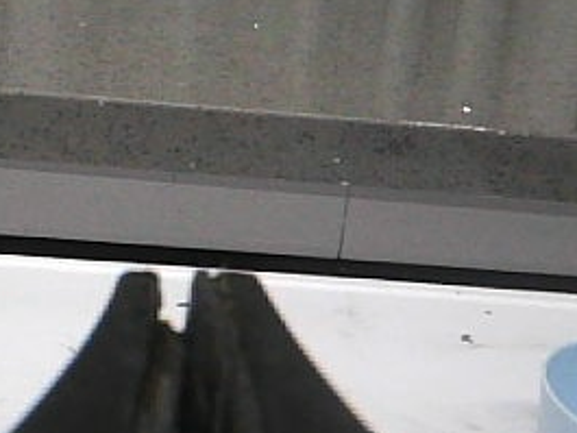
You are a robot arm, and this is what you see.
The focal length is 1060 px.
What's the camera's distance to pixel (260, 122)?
Approximately 0.571 metres
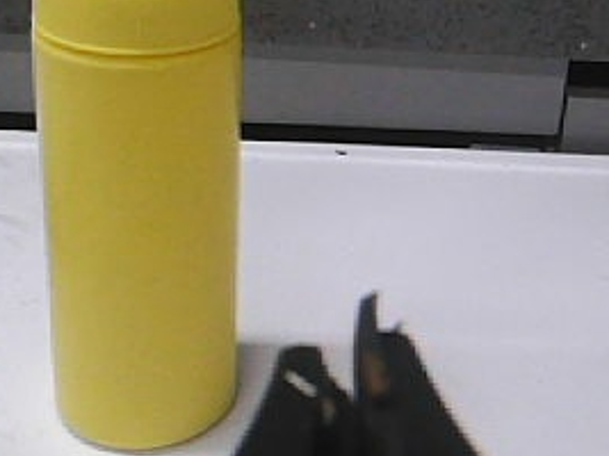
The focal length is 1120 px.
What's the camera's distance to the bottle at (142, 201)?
Approximately 0.339 metres
